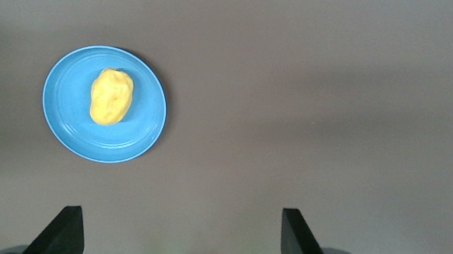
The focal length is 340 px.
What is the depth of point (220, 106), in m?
0.563
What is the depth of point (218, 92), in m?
0.556
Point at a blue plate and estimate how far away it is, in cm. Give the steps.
Position in the image: (120, 142)
Edges: (43, 104), (165, 104)
Apparent size = 165 - 43 = 122 px
Physical size ≈ 19.8 cm
Depth = focal length · physical size / apparent size = 340 · 19.8 / 122 = 55.2 cm
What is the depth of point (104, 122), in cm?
51.8
